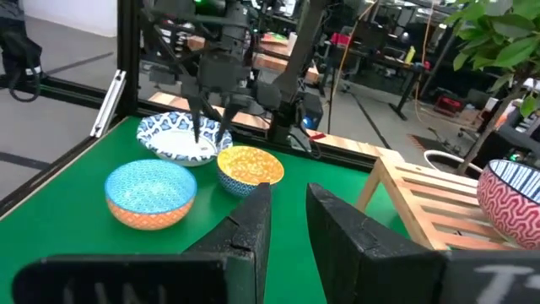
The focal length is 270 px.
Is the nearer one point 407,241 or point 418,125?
point 407,241

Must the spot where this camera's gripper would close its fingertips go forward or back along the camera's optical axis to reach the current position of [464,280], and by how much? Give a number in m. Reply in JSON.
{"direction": "back", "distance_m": 0.073}

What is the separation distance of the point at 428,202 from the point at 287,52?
5.527ft

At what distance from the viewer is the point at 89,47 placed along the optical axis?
379.7 centimetres

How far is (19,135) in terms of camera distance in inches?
69.78

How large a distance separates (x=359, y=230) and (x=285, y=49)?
1.948 meters

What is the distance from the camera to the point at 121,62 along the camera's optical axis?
59.4 cm

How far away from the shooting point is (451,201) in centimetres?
32.7

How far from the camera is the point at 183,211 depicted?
14.68 inches

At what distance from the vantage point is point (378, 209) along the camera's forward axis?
1.896 feet

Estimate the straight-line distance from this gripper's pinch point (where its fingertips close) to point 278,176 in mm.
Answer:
409

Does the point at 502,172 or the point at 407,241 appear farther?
the point at 502,172

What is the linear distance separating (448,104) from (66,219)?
5855 millimetres

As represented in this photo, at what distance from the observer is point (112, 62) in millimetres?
3491

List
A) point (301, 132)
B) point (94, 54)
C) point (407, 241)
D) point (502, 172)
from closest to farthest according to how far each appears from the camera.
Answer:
point (407, 241), point (502, 172), point (301, 132), point (94, 54)

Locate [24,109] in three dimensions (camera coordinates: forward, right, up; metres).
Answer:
(2.044, -1.839, 0.311)

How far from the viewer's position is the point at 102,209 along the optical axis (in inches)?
15.61

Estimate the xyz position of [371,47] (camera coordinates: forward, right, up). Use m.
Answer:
(4.434, 1.660, 1.671)

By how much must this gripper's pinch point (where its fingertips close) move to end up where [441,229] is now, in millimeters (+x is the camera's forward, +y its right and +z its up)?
(167, 164, -61)

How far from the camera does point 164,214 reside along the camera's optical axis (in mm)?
344

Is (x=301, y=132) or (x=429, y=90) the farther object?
(x=429, y=90)

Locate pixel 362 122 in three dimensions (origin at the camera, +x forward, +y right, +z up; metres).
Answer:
(3.833, 1.299, 0.402)

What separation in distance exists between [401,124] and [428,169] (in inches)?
164.42

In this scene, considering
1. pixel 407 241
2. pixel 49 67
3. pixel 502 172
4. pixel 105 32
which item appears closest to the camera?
pixel 407 241

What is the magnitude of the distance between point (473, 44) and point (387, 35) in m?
4.512

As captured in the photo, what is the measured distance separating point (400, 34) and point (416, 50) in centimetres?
40.0

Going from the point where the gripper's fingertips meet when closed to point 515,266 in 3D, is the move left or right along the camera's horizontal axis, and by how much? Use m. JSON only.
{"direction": "right", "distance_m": 0.022}
